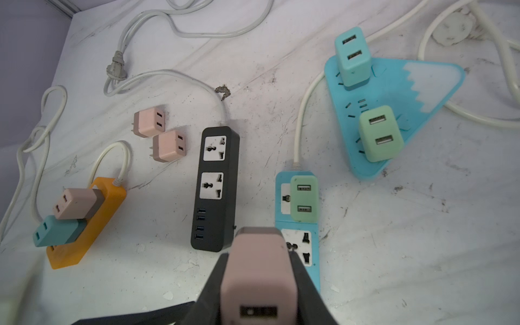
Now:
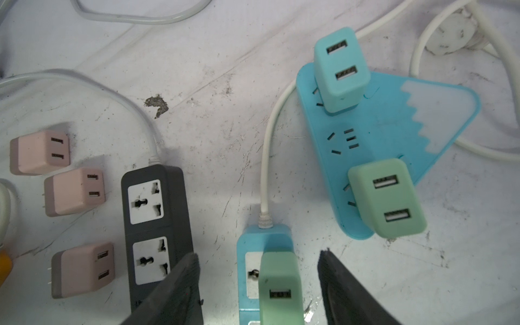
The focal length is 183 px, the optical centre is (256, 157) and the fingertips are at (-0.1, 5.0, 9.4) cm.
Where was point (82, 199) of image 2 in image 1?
[175, 149]
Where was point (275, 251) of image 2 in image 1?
[302, 176]
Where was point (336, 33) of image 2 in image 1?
[349, 31]
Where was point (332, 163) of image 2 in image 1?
[348, 124]
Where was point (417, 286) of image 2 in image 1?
[419, 226]
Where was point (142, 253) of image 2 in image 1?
[206, 179]
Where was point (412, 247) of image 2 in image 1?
[416, 195]
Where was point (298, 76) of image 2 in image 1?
[326, 65]
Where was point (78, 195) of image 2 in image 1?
[173, 147]
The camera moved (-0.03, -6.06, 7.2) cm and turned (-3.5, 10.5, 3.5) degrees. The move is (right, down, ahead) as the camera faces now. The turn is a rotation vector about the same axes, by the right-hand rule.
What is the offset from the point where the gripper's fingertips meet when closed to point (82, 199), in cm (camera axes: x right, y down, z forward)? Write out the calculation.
Same point in image 1: (175, 149)
Lens distortion: small
With the camera's turn undone = (175, 149) rotated by (3.5, -10.5, -3.5) degrees = (130, 143)
Disparity in y = 143 - 199 = -56 px
Pixels from centre = 143 - 157 = -14 px
Depth = (focal length * move down - pixels from centre * move ahead) / disparity = (183 * (-6.06) - (-14) * 7.2) / (-56) = (-1108.98 - (-100.8)) / (-56) = -1008.18 / (-56) = 18.0 cm
Right of the camera ~ -17.2 cm
Down from the camera ~ 3.9 cm
From the fingertips = (right, down, depth) - fingertips = (-17.2, 3.9, 18.0) - (-0.1, 5.0, 9.4) = (-17.1, -1.1, 8.6) cm
Is that point where the fingertips would close? no
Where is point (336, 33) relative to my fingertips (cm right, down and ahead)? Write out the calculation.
Same point in image 1: (349, 31)
Lens distortion: small
With the camera's turn undone = (349, 31) rotated by (3.5, -10.5, -3.5) degrees = (305, 19)
Disparity in x = 305 - 336 = -31 px
Pixels from centre = 305 - 256 = 49 px
Depth = (focal length * move right - pixels from centre * move ahead) / disparity = (183 * (-0.03) - 49 * 7.2) / (-31) = (-5.49 - 352.8) / (-31) = -358.29 / (-31) = 11.6 cm
Right of the camera ~ 5.0 cm
Down from the camera ~ -7.4 cm
From the fingertips = (right, down, depth) - fingertips = (5.0, -7.4, 11.6) - (-0.1, 5.0, 9.4) = (5.1, -12.4, 2.2) cm
Is that point where the fingertips would close? no
